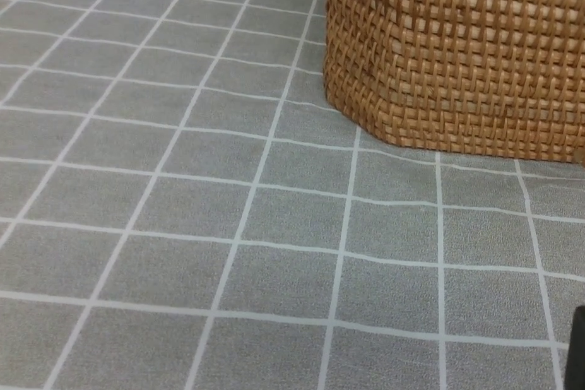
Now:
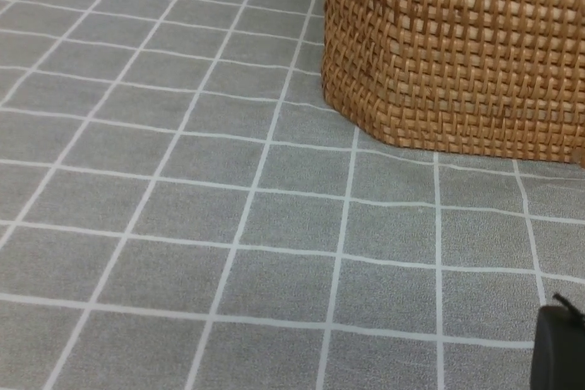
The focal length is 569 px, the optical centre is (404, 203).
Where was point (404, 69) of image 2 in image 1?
[406, 69]
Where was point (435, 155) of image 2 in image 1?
[437, 155]
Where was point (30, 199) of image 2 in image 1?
[31, 196]
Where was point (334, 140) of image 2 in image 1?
[336, 139]
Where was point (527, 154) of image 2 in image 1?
[529, 154]
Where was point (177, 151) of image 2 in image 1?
[178, 146]
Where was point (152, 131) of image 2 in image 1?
[153, 127]
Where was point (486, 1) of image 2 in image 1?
[488, 1]
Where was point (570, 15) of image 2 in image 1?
[572, 15]
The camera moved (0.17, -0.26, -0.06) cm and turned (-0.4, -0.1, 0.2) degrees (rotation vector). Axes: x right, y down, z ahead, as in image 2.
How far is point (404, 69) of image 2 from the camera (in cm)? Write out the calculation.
In image 1: (406, 69)
Lens distortion: small
Corrected for the turn = (406, 69) rotated by (0.4, 0.1, -0.2) degrees = (407, 65)
Disparity in y = 65 - 69 = -4 px, too small to triangulate
Depth ≈ 30.0 cm
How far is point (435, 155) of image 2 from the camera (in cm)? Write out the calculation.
In image 1: (437, 155)
Lens distortion: small
Corrected for the turn = (437, 155) rotated by (0.4, 0.1, -0.2) degrees = (438, 151)
Disparity in y = 151 - 155 = -4 px, too small to triangulate
Depth ≈ 33.2 cm
